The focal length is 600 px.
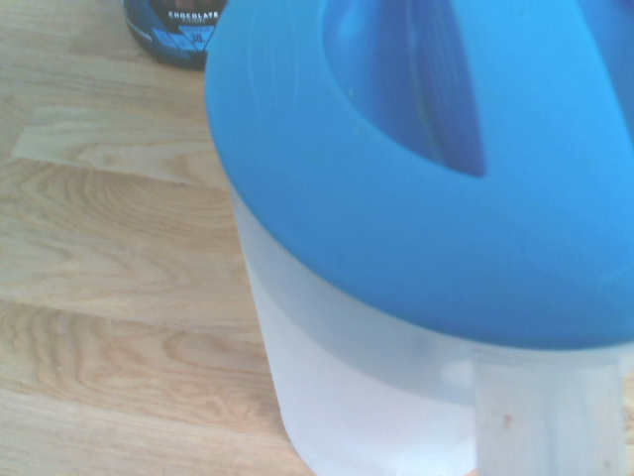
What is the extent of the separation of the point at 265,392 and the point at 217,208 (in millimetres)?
121

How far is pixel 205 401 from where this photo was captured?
1.058 feet

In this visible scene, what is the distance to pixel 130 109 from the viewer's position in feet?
1.37

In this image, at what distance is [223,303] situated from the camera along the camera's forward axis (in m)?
0.35

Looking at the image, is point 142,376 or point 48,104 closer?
point 142,376

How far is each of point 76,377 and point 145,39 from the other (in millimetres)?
229

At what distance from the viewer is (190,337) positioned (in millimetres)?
339

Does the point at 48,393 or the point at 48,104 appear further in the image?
the point at 48,104

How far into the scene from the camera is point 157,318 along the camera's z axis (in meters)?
0.34

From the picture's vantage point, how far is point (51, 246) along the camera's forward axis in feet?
1.20

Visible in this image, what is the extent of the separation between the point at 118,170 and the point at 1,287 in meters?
0.10

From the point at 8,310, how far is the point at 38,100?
0.16 m

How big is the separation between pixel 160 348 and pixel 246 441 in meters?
0.07

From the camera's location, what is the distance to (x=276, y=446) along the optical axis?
1.024 feet

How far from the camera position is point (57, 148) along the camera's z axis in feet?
1.31

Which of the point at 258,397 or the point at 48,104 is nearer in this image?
the point at 258,397

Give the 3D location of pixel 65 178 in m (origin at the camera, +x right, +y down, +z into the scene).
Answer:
(-0.162, -0.035, 0.389)

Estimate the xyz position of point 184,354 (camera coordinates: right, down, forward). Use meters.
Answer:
(-0.074, 0.067, 0.334)

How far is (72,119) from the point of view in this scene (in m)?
0.41

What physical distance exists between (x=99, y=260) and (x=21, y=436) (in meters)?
0.10

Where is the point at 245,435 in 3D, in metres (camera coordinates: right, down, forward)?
(-0.038, 0.106, 0.314)
